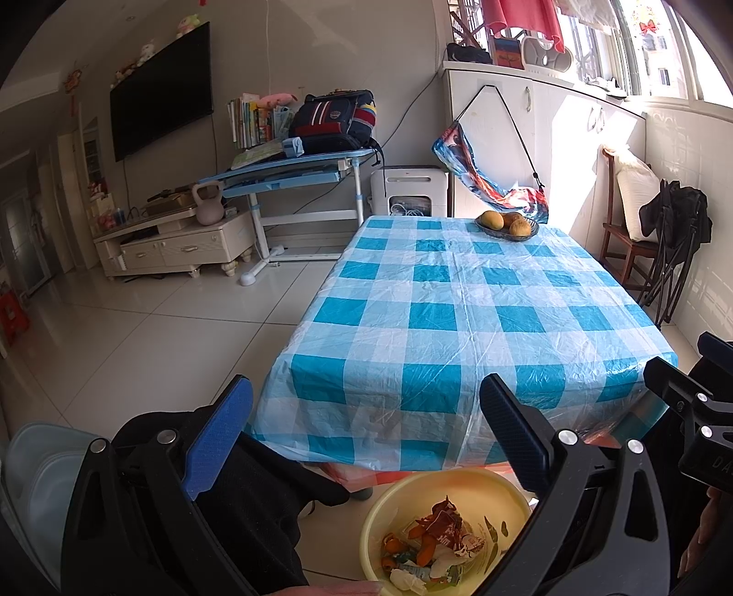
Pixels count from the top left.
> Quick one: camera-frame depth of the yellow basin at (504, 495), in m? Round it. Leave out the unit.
0.28
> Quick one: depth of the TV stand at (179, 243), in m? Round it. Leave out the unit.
1.40
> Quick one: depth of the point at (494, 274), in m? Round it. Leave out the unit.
0.40
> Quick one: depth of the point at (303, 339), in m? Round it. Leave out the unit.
0.30
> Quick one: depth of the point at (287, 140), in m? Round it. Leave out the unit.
0.94
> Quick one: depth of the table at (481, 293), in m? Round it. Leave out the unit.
0.36
